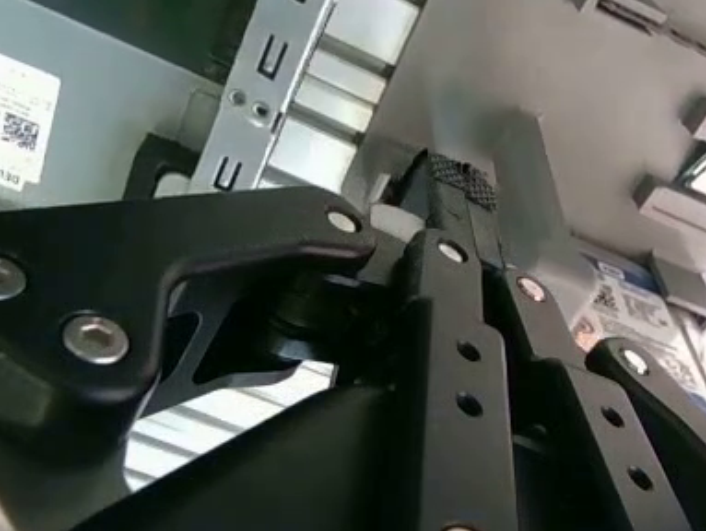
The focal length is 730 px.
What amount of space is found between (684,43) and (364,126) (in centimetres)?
16.1

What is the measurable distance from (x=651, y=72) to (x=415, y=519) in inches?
12.87

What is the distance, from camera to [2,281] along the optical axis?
0.08 m

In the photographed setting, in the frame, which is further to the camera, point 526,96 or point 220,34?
point 526,96

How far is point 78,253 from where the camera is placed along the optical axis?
86 mm

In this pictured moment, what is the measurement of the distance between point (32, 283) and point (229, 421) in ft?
1.46

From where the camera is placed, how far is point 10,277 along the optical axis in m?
0.08

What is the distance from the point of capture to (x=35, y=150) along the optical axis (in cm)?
22.3

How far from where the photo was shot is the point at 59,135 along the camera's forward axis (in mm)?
219

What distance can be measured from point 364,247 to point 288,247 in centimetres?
1.5

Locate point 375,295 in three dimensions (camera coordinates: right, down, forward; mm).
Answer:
(4, 5, 115)

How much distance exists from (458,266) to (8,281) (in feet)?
0.22

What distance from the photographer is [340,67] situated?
1.190 ft

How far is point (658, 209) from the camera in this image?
1.216 feet

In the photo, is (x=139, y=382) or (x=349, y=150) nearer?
(x=139, y=382)

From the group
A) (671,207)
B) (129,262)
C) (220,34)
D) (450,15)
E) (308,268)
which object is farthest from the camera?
(671,207)

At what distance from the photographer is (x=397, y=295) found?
0.12 metres

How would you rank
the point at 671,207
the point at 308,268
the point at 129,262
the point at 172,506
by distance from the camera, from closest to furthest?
the point at 172,506 → the point at 129,262 → the point at 308,268 → the point at 671,207

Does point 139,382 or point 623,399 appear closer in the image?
point 139,382

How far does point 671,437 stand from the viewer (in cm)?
10.8

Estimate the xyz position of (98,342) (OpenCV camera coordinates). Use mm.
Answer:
(-26, 8, 76)

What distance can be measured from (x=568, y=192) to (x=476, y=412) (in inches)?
12.35

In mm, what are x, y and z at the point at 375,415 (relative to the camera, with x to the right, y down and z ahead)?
(3, 18, 90)
